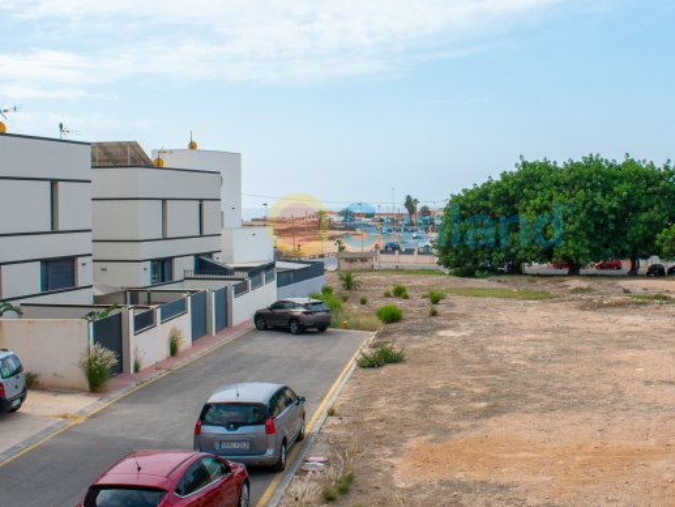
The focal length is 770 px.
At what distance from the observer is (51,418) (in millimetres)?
19855

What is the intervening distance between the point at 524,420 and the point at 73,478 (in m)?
10.1

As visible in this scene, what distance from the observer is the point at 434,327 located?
3748 centimetres

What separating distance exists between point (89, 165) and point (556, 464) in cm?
2532

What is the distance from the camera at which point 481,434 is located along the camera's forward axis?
1754 cm

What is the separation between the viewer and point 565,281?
67932 mm

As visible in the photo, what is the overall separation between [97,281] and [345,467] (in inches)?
1107

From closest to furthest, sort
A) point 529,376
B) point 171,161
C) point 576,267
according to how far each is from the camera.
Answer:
point 529,376, point 171,161, point 576,267

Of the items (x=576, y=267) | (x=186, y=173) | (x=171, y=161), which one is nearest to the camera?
(x=186, y=173)

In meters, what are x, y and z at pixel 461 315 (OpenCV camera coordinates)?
(6.88, 3.43, 42.36)

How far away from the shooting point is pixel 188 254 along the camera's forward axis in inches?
1748

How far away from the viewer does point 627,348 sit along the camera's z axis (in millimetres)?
29052

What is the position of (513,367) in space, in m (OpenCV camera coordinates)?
(6.01, 3.89, 25.97)

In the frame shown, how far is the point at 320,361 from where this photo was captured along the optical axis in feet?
94.3

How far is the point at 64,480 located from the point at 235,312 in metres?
22.6

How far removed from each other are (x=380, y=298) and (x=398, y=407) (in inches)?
1298

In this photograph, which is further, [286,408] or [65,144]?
[65,144]

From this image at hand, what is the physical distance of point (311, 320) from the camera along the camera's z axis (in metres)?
35.6

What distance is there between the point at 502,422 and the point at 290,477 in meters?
6.11

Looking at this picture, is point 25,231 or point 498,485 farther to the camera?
point 25,231

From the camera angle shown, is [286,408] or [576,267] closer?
[286,408]

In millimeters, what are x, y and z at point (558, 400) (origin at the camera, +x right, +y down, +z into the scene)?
(6017, 4009, 20686)

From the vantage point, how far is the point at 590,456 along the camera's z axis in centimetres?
1521
